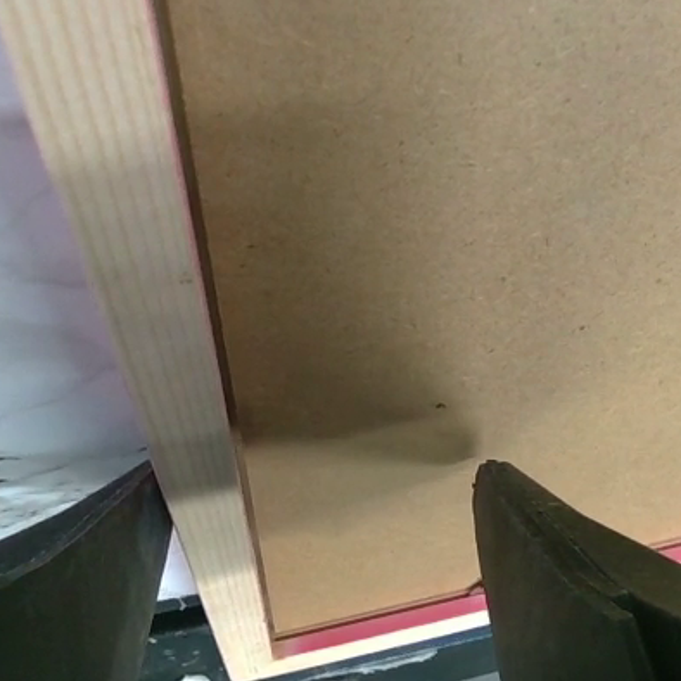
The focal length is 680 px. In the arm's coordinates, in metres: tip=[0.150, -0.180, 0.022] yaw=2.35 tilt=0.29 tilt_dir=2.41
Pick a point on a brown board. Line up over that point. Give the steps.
Brown board: at (564, 223)
Where the gripper would land: (323, 456)
Gap right in the image ≈ 0.048 m
Gap up in the image ≈ 0.053 m
Image right, in the arm's axes = (cos(yaw), sin(yaw)) = (cos(2.35), sin(2.35)) = (-0.703, 0.711)
Image up, in the arm's axes = (-sin(yaw), cos(yaw)) = (-0.711, -0.703)
Move = gap right * image right + gap up * image up = 0.048 * (-0.703, 0.711) + 0.053 * (-0.711, -0.703) = (-0.071, -0.003) m
Goal = tip + move = (0.150, -0.180) + (-0.071, -0.003) = (0.079, -0.183) m
Distance to move = sqrt((-0.071)^2 + (-0.003)^2) = 0.071 m
Lined up before the move (within 0.02 m)? 0.071 >= 0.02, so no
